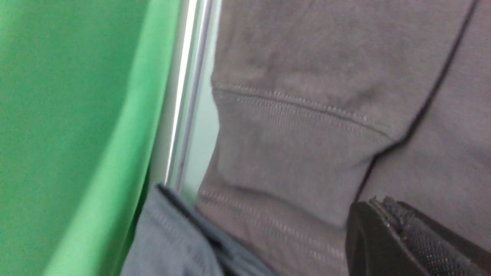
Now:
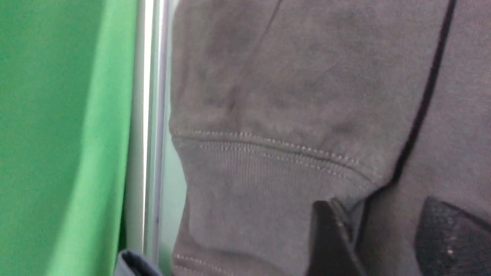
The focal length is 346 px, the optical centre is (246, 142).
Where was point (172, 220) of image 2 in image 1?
[197, 165]
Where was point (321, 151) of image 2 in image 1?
[344, 112]
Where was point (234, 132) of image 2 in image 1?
[269, 90]
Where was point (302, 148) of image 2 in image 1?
[328, 108]
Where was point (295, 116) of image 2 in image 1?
[325, 84]
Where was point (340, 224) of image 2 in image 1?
on the gripper
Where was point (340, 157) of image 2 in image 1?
[360, 117]
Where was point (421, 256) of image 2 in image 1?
on the gripper
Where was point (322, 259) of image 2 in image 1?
on the gripper
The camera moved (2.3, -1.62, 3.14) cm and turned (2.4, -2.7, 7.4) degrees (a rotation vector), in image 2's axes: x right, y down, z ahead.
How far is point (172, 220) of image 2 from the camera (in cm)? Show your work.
In image 1: (197, 165)
Lens distortion: small
With the camera's turn undone = (197, 165) rotated by (-2.4, 2.7, -7.4) degrees = (218, 184)
Parallax in x = 218 - 172 = 46 px
Pixels from centre = 218 - 246 = -28 px
Depth = (focal length * move right - pixels from centre * move ahead) / parallax = (346 * 2.3 - (-28) * 3.14) / 46 = (795.8 - (-87.92)) / 46 = 883.72 / 46 = 19.2 cm
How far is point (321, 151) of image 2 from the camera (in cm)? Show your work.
In image 1: (344, 112)
Lens distortion: small
With the camera's turn undone = (344, 112) rotated by (-2.4, 2.7, -7.4) degrees = (358, 113)
Parallax in y = 113 - 151 = -38 px
Pixels from centre = 113 - 142 = -29 px
Depth = (focal length * move down - pixels from centre * move ahead) / parallax = (346 * (-1.62) - (-29) * 3.14) / (-38) = (-560.52 - (-91.06)) / (-38) = -469.46 / (-38) = 12.4 cm
